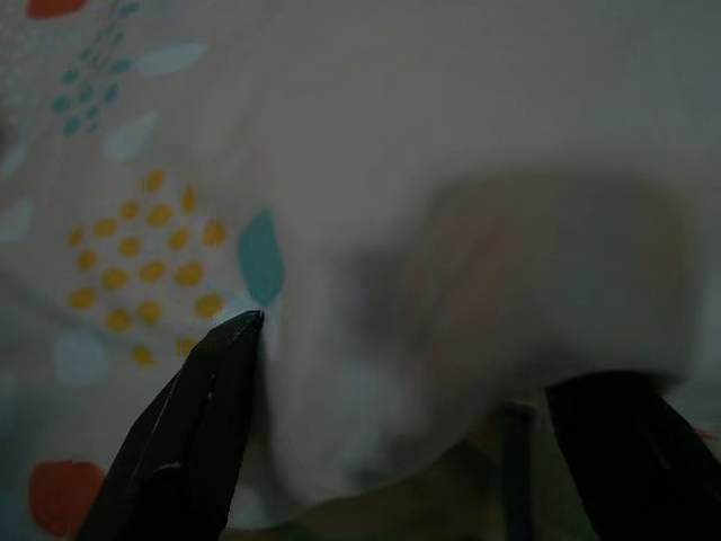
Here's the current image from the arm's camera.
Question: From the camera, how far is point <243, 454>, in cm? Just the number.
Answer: 9.1

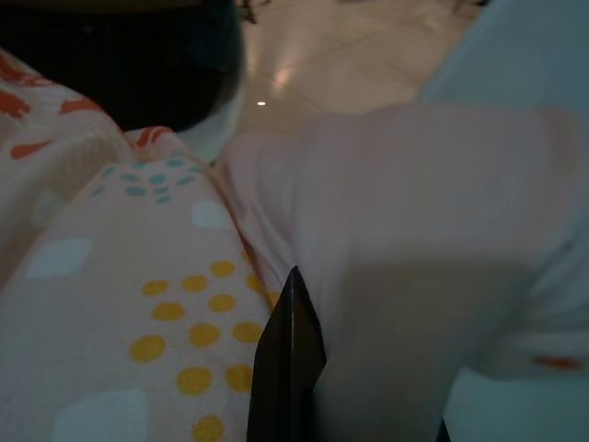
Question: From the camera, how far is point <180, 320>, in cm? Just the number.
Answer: 9.3

